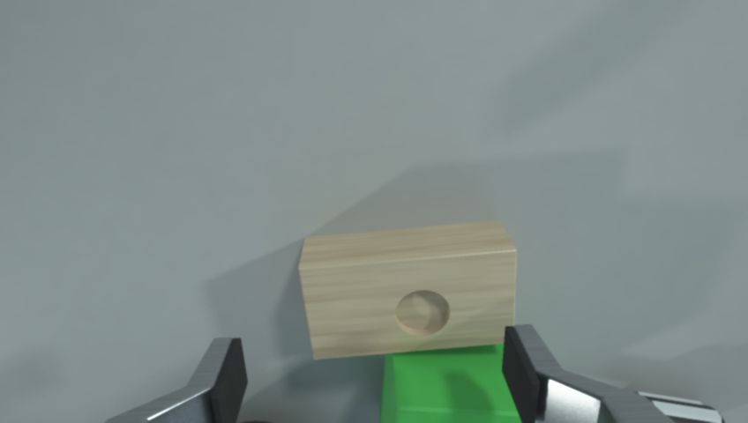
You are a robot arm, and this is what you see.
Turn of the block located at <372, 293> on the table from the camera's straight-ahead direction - 88°
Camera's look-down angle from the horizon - 66°
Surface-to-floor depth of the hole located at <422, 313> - 0.4 centimetres
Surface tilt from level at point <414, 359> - 90°
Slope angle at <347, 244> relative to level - 90°
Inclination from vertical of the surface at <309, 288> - 90°
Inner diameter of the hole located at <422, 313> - 2.0 centimetres
